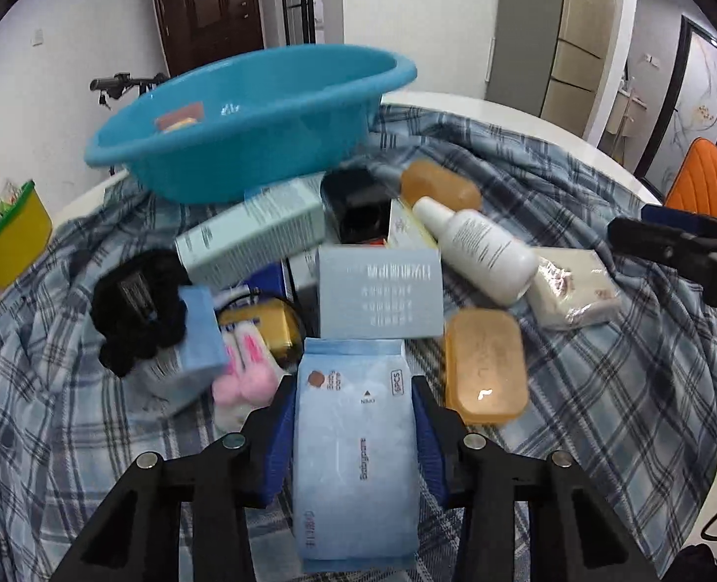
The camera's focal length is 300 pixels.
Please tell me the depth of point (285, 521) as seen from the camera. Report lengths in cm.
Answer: Around 10.5cm
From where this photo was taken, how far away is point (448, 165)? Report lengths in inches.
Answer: Around 9.7in
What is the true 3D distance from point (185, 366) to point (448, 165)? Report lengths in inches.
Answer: Around 9.9in
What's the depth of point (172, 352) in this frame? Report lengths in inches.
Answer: Around 4.0in
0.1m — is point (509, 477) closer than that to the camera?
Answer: Yes
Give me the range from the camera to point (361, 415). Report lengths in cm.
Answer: Around 9.9cm
